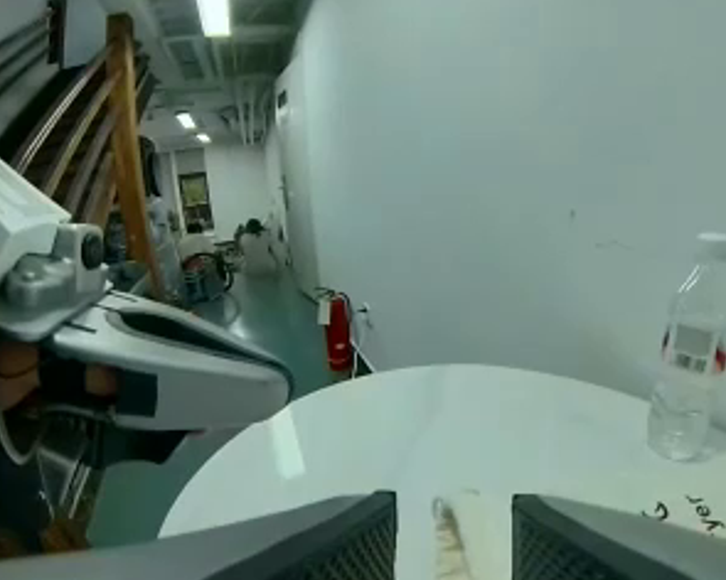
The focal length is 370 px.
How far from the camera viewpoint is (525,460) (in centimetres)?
33.0

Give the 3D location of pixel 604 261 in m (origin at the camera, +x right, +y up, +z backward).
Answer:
(0.334, 0.045, -0.450)

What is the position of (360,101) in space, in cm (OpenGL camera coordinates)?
(-3.1, 74.6, -142.9)

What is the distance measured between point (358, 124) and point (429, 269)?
31.23 inches

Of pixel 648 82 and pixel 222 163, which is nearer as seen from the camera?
pixel 648 82

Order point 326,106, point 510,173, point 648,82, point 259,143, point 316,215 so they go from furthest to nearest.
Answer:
point 259,143
point 316,215
point 326,106
point 510,173
point 648,82

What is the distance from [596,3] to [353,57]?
126.0cm

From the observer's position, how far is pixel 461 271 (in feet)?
2.838

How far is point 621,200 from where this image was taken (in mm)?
407

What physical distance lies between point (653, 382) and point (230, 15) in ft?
10.435

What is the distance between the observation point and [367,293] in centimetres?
172.3

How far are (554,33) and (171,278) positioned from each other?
3.354 m

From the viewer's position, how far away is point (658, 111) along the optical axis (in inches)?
13.07

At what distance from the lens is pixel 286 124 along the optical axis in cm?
320.5

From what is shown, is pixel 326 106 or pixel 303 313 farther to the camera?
pixel 303 313

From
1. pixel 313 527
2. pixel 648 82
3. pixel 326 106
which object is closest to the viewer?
pixel 313 527

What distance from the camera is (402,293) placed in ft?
4.197

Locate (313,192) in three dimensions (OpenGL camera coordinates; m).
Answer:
(-0.355, 0.681, -2.650)

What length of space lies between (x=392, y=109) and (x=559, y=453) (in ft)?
3.618

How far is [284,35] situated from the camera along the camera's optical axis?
3.025 metres

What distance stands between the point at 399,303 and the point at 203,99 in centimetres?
429.5

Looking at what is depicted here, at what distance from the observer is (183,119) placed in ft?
14.221

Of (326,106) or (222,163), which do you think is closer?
(326,106)
